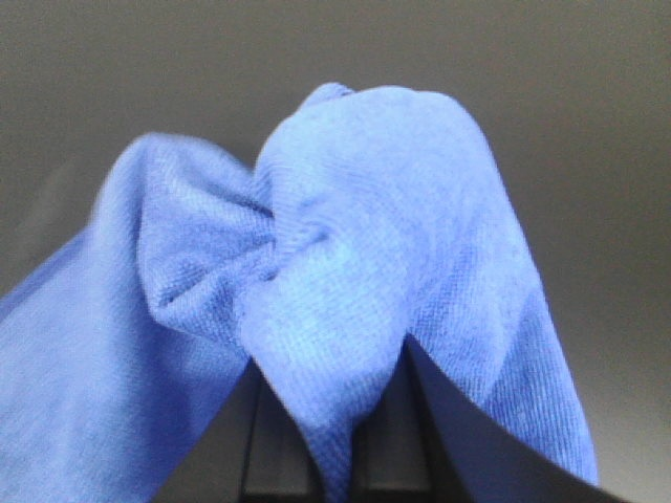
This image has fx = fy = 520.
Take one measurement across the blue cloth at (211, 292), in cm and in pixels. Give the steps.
Real size ≈ 16.9 cm
Edge pixels: (12, 292), (542, 292)
Size in the image = 542 − 12 = 530 px
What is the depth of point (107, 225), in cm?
16.4
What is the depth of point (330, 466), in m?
0.079
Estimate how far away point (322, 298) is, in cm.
9.0
